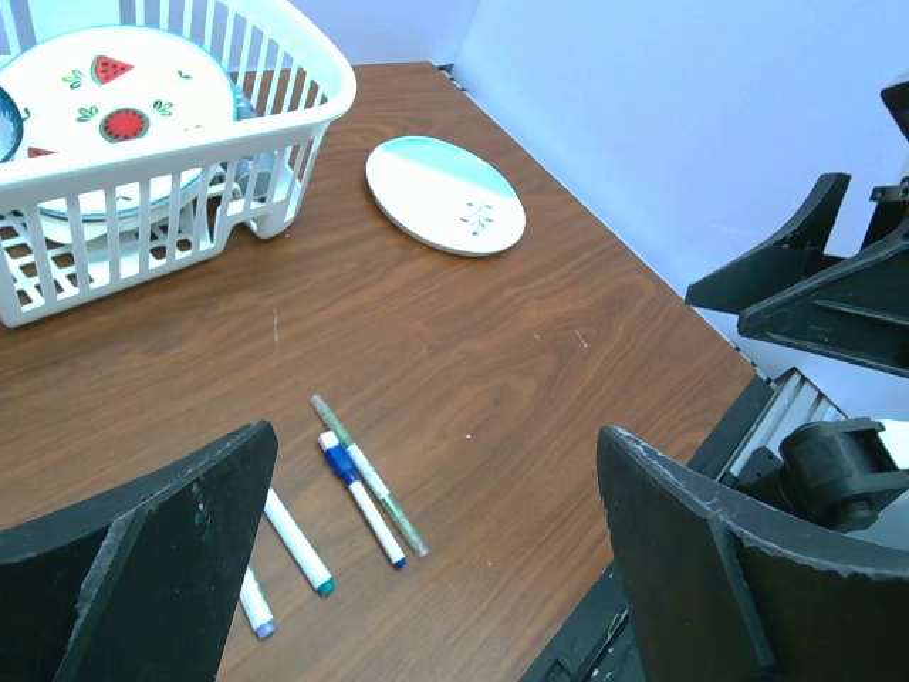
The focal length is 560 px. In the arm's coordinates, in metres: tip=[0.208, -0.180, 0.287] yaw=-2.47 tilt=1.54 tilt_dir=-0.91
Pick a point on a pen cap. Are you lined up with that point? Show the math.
Pen cap: at (335, 453)
Going straight down, the gripper lands at: (291, 650)
Offset right in the image ≈ 0.007 m
Offset up in the image ≈ 0.135 m
Image right, in the arm's axes = (cos(yaw), sin(yaw)) = (cos(-2.47), sin(-2.47)) = (-0.783, -0.622)
Image up, in the arm's axes = (-sin(yaw), cos(yaw)) = (0.622, -0.783)
Move = offset right · image right + offset up · image up = 0.007 · (-0.783, -0.622) + 0.135 · (0.622, -0.783) = (0.078, -0.110) m
Target = tip + move = (0.208, -0.180) + (0.078, -0.110) = (0.286, -0.290) m
Distance to move = √(0.078² + (-0.110)²) = 0.135 m
Lined up (within 0.02 m)? 0.135 ≥ 0.02, so no
